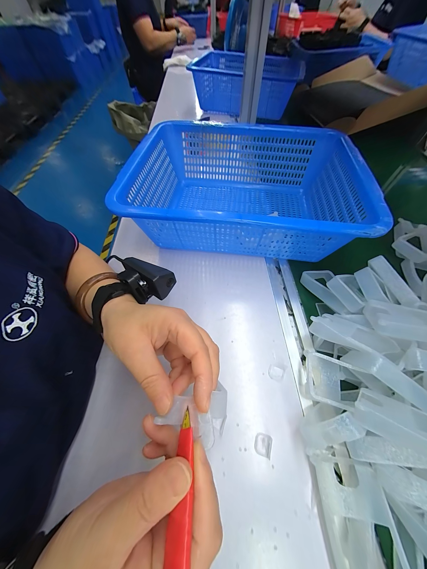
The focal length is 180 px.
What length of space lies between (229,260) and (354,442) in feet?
0.933

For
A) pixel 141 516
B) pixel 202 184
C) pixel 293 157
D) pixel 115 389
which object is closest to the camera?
pixel 141 516

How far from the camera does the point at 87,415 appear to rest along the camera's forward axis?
231 mm

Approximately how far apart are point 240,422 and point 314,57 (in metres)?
1.395

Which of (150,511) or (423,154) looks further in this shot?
(423,154)

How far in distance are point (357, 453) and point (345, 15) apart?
186.7cm

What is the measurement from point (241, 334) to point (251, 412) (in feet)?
0.314

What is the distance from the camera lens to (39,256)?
0.607ft

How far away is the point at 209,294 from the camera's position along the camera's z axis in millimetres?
315

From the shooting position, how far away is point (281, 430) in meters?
0.216

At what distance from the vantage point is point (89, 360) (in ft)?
0.778

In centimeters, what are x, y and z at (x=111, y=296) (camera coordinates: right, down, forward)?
(-10.6, 1.3, 19.1)

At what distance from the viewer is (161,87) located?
143.6 centimetres

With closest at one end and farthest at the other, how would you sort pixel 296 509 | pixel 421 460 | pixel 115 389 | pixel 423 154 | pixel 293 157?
pixel 421 460, pixel 296 509, pixel 115 389, pixel 293 157, pixel 423 154

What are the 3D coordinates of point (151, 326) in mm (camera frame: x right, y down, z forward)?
(-51, 35, 152)

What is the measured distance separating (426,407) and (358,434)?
7.8 cm

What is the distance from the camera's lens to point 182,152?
0.436 metres

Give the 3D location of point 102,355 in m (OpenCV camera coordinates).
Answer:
(-0.161, 0.104, 0.269)

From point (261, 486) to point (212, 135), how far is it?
1.901ft

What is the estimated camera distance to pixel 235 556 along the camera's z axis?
6.74 inches

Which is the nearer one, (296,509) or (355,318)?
(296,509)

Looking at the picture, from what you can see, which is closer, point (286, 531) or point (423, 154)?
point (286, 531)

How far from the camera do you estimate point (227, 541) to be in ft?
0.574
